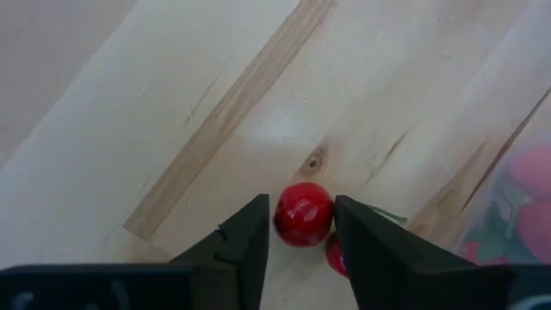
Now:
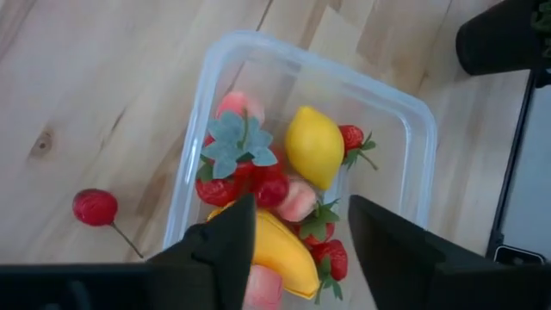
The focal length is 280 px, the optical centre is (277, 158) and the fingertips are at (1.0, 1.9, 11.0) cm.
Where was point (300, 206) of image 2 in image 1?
out of view
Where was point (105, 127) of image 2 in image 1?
[379, 153]
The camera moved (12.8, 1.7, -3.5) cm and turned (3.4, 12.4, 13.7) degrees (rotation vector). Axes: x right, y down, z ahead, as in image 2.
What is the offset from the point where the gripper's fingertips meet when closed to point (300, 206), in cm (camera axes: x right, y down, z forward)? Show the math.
Same point in image 1: out of view, so can't triangulate
Depth by eye ≈ 19.5 cm
Right of the camera = (x - centre x) * depth / focal length = (300 - 277) * 19.5 / 280 = 1.6 cm
Down from the camera = (y - centre y) * depth / focal length = (206 - 158) * 19.5 / 280 = 3.3 cm
Offset = (right, down, depth) - fingertips = (1.6, 3.3, 19.5) - (1.0, 1.9, 11.0) = (0.6, 1.4, 8.5) cm
If I closed now, would that point be between the fingertips? no
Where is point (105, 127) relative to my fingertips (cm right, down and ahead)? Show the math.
Same point in image 1: (379, 153)
Lens distortion: small
With the camera's turn undone = (379, 153) rotated by (-3.4, -12.4, -13.7) degrees = (313, 154)
Disparity in x = 313 - 105 = 208 px
Pixels from centre = 313 - 277 = 36 px
Depth = (focal length * move right - pixels from centre * move ahead) / disparity = (280 * 12.8 - 36 * (-3.5)) / 208 = (3584 - (-126)) / 208 = 3710 / 208 = 17.8 cm
Right of the camera ≈ -11.1 cm
Down from the camera ≈ -2.0 cm
Offset = (right, down, depth) - fingertips = (-11.1, -2.0, 17.8) - (1.0, 1.9, 11.0) = (-12.1, -3.9, 6.8) cm
If I closed now, would that point be between the fingertips? no
